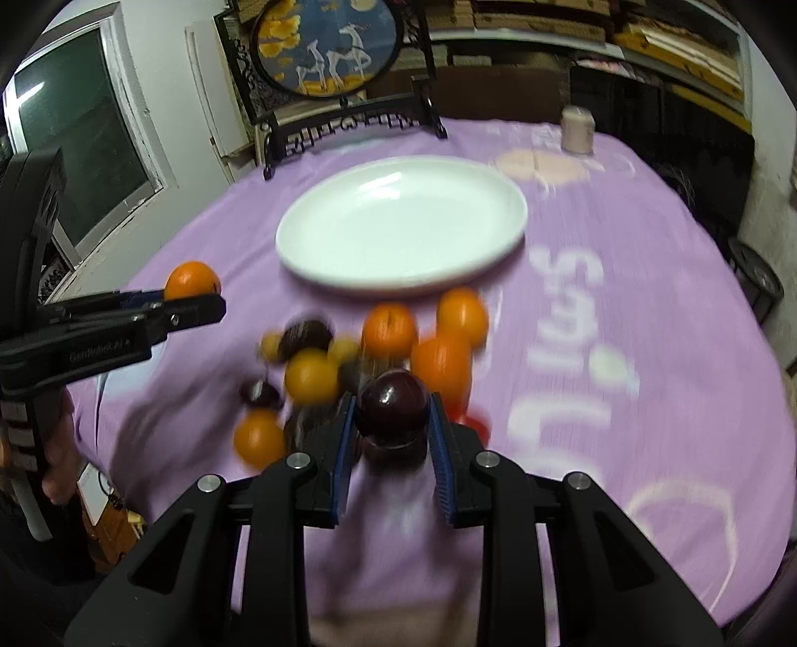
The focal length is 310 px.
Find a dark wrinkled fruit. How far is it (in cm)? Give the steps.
Pixel: (311, 333)
Endpoints: (279, 344), (331, 331)
Apparent span = √((331 − 279)² + (344 − 331)²) = 54 px
True span ≈ 3.7 cm
Distance = focal length × true span / apparent span = 310 × 3.7 / 54 = 21.2 cm
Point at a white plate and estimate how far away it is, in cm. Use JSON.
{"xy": [397, 223], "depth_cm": 31.2}
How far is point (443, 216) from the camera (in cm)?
31.0
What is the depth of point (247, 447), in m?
0.15
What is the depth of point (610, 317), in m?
0.19
